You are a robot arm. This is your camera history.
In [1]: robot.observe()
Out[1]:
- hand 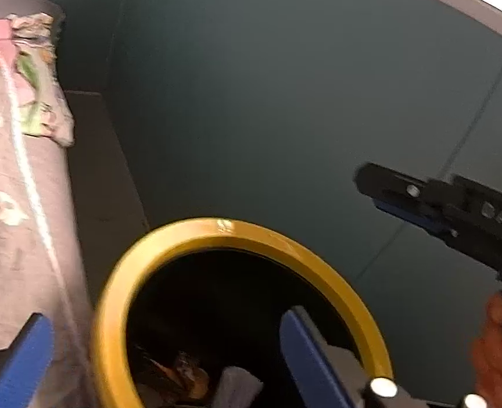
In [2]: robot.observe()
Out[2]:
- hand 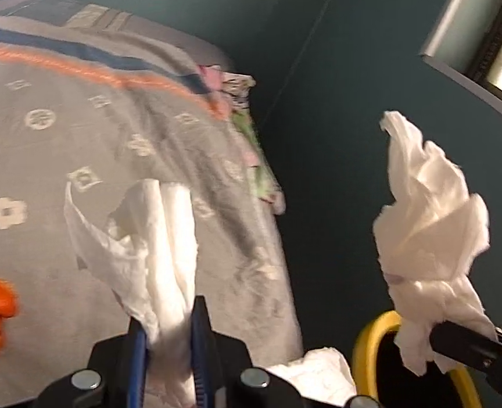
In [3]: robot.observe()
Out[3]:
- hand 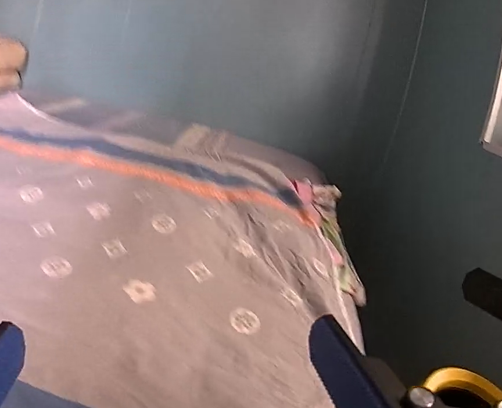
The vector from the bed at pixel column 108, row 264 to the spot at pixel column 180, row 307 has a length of 139mm.
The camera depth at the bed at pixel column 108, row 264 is 526mm.
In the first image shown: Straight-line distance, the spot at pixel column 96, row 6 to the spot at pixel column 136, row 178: 851mm.
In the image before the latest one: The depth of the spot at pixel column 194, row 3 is 1410mm.
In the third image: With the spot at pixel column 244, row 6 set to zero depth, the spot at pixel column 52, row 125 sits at -620mm.
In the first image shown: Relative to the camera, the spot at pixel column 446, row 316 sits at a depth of 368mm.
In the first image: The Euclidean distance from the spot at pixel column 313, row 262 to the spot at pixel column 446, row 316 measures 186mm.
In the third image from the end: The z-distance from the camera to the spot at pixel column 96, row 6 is 1307mm.
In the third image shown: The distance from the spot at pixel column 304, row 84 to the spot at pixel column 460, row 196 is 969mm.
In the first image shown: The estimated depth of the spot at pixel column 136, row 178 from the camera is 1179mm.
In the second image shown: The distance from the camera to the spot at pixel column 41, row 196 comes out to 368mm.
